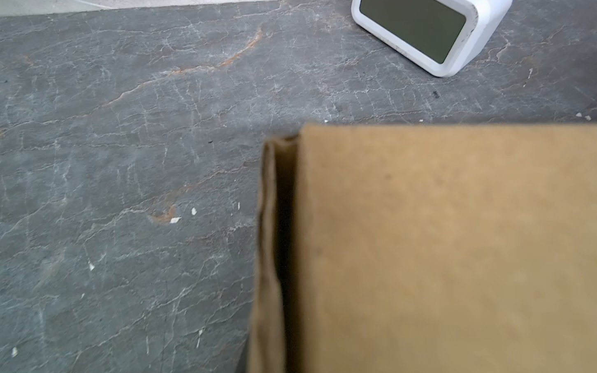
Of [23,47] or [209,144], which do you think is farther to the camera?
[23,47]

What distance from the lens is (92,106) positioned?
0.246m

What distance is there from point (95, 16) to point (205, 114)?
0.705 feet

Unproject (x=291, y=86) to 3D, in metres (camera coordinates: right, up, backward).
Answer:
(-0.007, 0.094, -0.268)

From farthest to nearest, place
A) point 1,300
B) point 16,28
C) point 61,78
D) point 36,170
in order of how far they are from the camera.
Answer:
point 16,28 > point 61,78 > point 36,170 > point 1,300

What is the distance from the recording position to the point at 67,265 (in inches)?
7.20

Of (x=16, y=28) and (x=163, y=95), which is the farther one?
(x=16, y=28)

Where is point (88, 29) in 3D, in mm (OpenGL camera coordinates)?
(-245, 171, -295)

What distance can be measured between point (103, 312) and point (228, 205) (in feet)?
0.324

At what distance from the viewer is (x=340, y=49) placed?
0.296 metres

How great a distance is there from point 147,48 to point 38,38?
0.131m

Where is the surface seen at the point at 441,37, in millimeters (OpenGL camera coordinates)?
(130, 128, -251)

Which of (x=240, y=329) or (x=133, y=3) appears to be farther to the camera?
(x=133, y=3)

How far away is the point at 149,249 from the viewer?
0.191 m

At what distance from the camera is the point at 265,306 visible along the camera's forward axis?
3.43 inches

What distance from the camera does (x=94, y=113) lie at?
0.795 ft

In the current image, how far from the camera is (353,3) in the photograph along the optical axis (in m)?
0.299

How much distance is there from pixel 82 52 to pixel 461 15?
1.232 feet

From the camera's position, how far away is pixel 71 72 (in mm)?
265

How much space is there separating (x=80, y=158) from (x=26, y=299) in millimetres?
102

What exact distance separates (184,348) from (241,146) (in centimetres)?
14.0

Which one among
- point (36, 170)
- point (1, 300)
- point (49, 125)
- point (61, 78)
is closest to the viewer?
point (1, 300)

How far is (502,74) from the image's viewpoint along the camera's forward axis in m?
0.289
